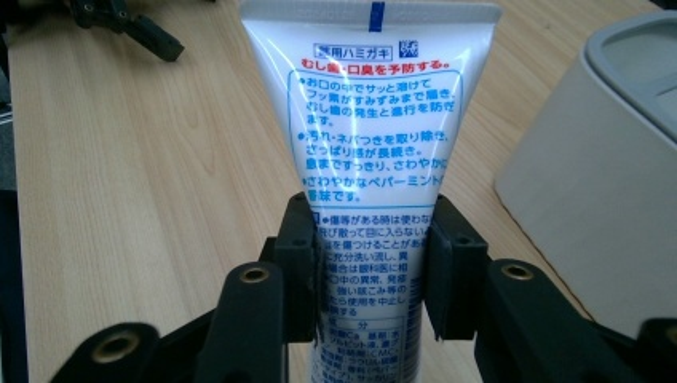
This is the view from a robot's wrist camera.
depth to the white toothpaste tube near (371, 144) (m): 0.077
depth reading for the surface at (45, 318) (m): 0.199
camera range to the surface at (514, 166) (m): 0.215
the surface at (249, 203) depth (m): 0.238
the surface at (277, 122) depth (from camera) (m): 0.274
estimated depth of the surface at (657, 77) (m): 0.182
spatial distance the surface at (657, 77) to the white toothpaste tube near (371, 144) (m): 0.199
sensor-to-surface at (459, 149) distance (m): 0.263
